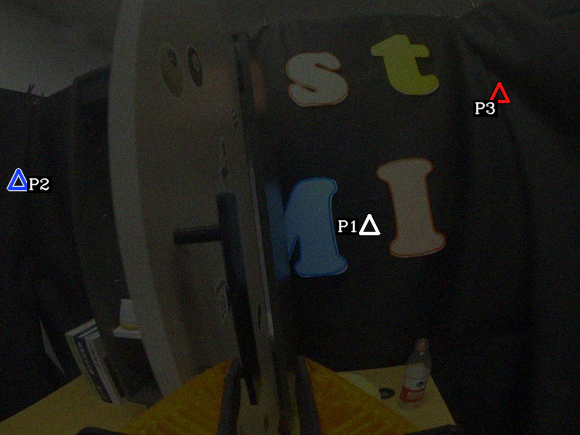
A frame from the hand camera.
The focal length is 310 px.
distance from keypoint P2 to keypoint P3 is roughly 1.79 m
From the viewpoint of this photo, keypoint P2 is 0.93 m away.
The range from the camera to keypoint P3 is 0.70 m.
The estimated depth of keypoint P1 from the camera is 0.85 m.
